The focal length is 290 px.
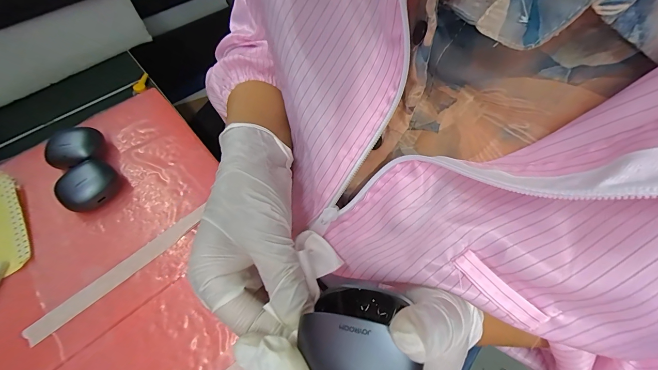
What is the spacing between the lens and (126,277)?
11.21 inches

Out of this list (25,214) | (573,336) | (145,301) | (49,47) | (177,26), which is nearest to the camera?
(573,336)

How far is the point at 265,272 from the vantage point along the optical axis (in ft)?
0.513

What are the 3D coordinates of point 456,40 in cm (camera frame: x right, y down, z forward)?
(6.4, -7.2, 14.6)

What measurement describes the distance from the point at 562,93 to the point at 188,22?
1362 millimetres

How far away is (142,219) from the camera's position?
12.37 inches

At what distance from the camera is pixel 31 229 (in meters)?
0.299

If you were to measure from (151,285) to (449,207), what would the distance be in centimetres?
27.6

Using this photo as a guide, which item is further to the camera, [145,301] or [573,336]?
[145,301]

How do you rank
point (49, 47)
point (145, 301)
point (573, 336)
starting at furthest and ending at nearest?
point (49, 47) → point (145, 301) → point (573, 336)

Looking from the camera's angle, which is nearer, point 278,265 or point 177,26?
point 278,265

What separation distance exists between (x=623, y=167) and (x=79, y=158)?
1.437 feet

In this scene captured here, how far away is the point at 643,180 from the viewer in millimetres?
93

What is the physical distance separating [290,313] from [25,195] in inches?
14.03

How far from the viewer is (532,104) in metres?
0.135

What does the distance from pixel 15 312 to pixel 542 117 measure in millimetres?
431

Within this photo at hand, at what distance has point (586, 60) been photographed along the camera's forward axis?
0.123 meters

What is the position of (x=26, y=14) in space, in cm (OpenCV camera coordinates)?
(-37.4, -21.0, 36.2)

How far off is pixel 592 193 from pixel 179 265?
0.315 meters

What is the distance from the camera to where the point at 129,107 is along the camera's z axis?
15.63 inches

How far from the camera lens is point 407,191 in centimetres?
17.9

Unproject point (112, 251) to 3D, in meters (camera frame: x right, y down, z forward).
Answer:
(-0.218, 0.067, 0.295)

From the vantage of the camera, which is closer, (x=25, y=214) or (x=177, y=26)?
(x=25, y=214)
